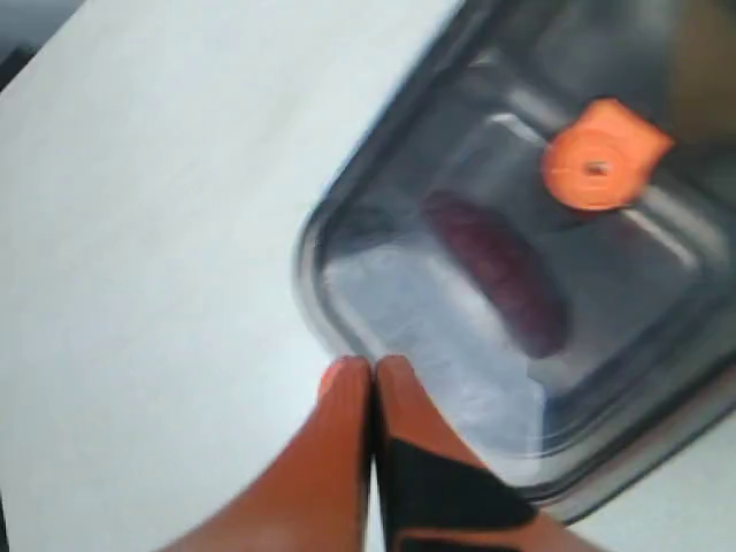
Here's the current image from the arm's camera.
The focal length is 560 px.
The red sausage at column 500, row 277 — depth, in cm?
28.5
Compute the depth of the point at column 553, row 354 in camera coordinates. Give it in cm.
27.1
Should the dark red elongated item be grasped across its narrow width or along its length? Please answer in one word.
Width
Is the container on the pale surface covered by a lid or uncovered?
Uncovered
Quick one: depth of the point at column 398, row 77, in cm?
32.5
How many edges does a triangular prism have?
Nine edges
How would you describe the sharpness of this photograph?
The photograph is noticeably blurry, with soft edges and little fine detail.
